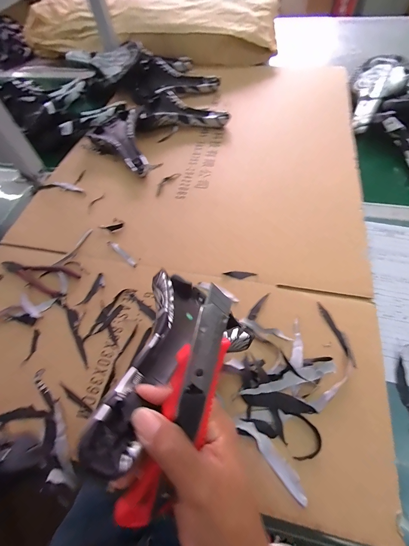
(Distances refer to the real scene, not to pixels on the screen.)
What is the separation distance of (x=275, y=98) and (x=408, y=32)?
70.1cm

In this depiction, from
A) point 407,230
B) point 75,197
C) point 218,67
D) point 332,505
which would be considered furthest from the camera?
point 218,67

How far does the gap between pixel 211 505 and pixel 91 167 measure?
0.681 meters

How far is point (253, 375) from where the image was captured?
353 millimetres

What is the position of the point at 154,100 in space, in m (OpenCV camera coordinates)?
(-0.138, -0.470, 0.717)

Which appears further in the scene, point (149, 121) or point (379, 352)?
point (149, 121)

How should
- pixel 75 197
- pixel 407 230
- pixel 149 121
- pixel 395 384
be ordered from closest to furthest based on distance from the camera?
pixel 395 384 < pixel 407 230 < pixel 75 197 < pixel 149 121

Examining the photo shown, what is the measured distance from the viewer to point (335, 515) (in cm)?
28.6

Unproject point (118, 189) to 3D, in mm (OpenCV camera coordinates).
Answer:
(-188, -182, 576)

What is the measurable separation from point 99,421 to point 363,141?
31.87 inches

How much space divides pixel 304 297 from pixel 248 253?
191 millimetres

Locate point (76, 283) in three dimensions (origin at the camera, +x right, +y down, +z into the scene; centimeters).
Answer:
(-22.5, 1.8, 46.2)

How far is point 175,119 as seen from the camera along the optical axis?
0.673m

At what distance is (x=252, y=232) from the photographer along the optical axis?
57.0 cm

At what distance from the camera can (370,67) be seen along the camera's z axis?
70.1cm

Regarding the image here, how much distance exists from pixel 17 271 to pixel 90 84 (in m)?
0.655

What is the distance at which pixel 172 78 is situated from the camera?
0.767 m

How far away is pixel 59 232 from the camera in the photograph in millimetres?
518

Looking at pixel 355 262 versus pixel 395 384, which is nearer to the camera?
pixel 395 384

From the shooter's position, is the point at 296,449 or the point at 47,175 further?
the point at 47,175

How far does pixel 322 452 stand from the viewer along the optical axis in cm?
31.3

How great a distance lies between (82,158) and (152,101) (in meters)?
0.251

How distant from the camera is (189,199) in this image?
56.4cm
